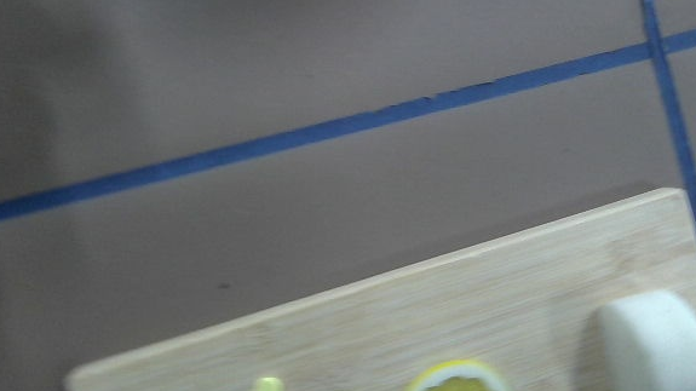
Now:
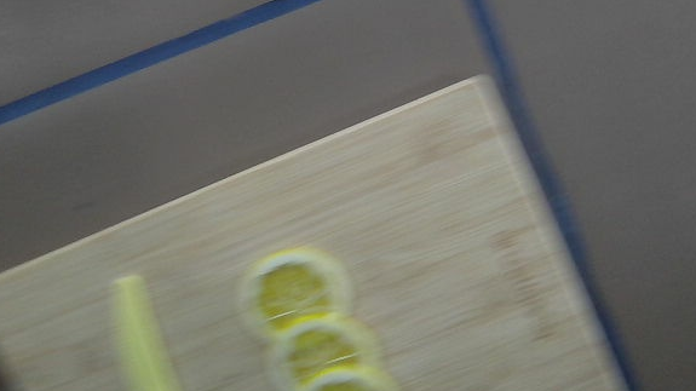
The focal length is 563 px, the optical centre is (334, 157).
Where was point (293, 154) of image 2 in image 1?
[485, 250]
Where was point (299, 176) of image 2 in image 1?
[490, 274]
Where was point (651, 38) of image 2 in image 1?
out of view
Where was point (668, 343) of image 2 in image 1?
out of view
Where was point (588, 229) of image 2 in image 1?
out of view
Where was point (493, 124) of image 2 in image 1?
[693, 238]
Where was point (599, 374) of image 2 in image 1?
out of view
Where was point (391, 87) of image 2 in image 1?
[582, 189]
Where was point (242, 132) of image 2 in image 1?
[423, 220]
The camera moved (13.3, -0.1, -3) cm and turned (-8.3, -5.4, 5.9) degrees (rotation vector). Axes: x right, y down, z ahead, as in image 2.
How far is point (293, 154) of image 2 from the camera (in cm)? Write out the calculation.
Match in image 1: (485, 250)
Lens distortion: small
With the camera's turn undone = (485, 250) rotated by (8.3, 5.4, -5.9) degrees = (546, 150)
Shift in x = 546 - 293 = 253 px
Pixels from centre = 546 - 334 = 212 px
Depth = (focal length * move right - pixels from centre * move ahead) / shift = (563 * 13.3 - 212 * (-3)) / 253 = (7487.9 - (-636)) / 253 = 8123.9 / 253 = 32.1 cm
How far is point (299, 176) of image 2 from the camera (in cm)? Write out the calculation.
Match in image 1: (490, 274)
Lens distortion: small
With the camera's turn undone = (490, 274) rotated by (8.3, 5.4, -5.9) degrees = (553, 174)
Shift in x = 553 - 299 = 254 px
Pixels from centre = 553 - 334 = 219 px
Depth = (focal length * move right - pixels from centre * move ahead) / shift = (563 * 13.3 - 219 * (-3)) / 254 = (7487.9 - (-657)) / 254 = 8144.9 / 254 = 32.1 cm
